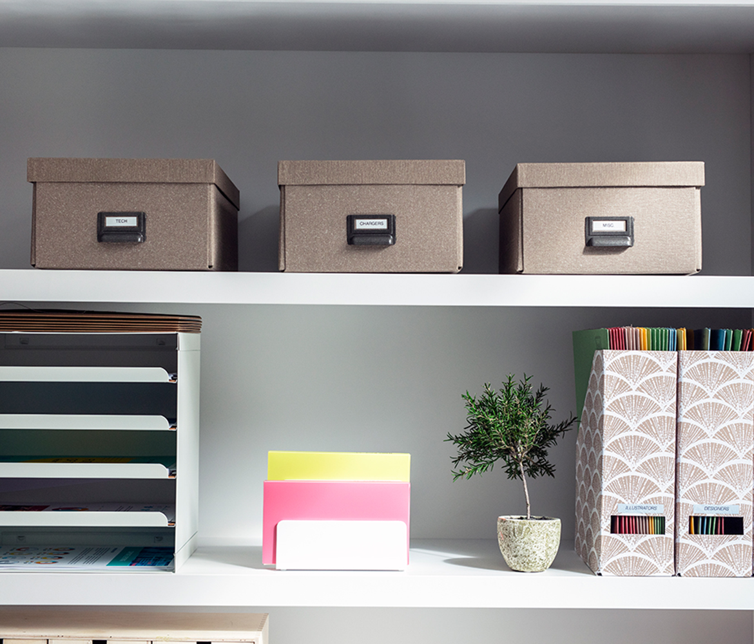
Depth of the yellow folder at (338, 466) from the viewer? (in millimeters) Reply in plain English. Along the camera's viewing axis, the yellow folder at (338, 466) is 1441 mm out.
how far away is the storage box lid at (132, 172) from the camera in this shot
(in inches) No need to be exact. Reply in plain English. The storage box lid at (132, 172) sits 55 in from the camera.
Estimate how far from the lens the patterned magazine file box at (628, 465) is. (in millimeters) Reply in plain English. Along the camera's viewing axis, the patterned magazine file box at (628, 465) is 1379 mm out.
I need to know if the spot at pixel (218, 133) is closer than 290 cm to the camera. yes
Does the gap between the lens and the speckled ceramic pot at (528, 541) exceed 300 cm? no
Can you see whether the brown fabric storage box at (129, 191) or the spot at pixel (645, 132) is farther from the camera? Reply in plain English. In this photo, of the brown fabric storage box at (129, 191) and the spot at pixel (645, 132), the more distant one is the spot at pixel (645, 132).
